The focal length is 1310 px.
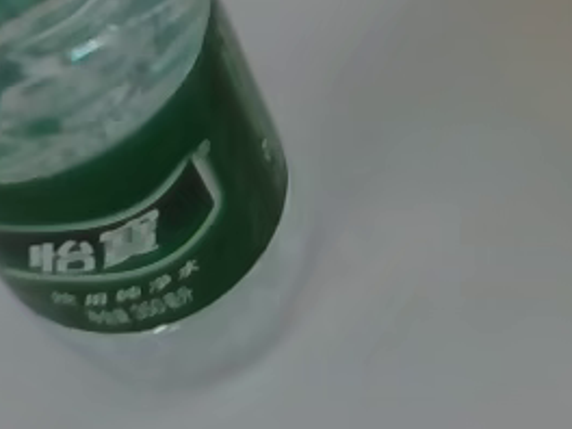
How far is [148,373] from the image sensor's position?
0.818 feet

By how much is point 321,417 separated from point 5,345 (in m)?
0.069

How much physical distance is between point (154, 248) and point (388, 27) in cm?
11.1

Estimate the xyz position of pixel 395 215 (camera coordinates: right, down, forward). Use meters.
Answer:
(0.023, 0.000, 0.274)

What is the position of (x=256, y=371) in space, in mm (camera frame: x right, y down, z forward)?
(-6, 31, 261)

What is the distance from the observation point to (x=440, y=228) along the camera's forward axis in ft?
0.886

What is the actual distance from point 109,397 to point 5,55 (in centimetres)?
10.7

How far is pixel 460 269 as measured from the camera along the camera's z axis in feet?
0.866

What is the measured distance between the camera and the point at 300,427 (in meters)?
0.253

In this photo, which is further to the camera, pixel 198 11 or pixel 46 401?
pixel 46 401

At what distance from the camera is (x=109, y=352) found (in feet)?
0.784

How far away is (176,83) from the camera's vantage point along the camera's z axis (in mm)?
192

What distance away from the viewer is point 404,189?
277 mm

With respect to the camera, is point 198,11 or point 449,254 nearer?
point 198,11

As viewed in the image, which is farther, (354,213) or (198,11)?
(354,213)

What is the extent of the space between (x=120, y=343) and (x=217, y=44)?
2.40 inches

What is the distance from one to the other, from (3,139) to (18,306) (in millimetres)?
103

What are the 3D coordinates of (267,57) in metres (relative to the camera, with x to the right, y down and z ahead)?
(-0.004, -0.035, 0.304)

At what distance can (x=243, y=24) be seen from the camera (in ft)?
1.016

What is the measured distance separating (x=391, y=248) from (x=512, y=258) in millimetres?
25

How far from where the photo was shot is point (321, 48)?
0.989ft
